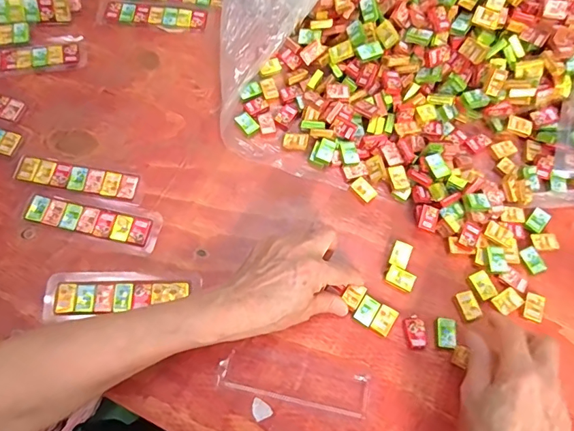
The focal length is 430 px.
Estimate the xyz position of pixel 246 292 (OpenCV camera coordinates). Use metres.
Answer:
(-0.033, 0.062, 0.350)

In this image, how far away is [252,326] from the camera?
0.342 meters

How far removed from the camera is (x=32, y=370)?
0.279 m

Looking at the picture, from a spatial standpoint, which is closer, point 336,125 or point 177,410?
point 177,410

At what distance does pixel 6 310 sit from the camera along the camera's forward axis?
38.3 cm

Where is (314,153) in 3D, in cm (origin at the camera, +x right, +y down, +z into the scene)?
(2.9, -6.4, 45.7)

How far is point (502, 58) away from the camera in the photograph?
47.1cm

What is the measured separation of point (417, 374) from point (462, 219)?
15.7cm

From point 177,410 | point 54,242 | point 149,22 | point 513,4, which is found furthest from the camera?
point 149,22

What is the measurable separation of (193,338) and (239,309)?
0.041 m

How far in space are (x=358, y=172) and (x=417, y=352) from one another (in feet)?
0.598

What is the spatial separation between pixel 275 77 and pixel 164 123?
5.38 inches

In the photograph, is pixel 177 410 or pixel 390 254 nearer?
pixel 177 410

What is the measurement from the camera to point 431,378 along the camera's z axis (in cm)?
39.5

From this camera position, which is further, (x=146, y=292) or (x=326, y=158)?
(x=326, y=158)

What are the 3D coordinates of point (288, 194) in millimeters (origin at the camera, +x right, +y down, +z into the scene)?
(1, -22, 448)

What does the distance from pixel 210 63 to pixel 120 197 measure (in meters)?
0.193

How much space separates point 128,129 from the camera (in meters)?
0.461

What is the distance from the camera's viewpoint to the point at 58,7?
49.3 cm

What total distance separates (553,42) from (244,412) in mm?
470

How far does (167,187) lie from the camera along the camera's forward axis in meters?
0.437

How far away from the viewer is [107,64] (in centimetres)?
48.8

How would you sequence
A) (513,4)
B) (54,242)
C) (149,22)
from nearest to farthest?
(54,242)
(513,4)
(149,22)
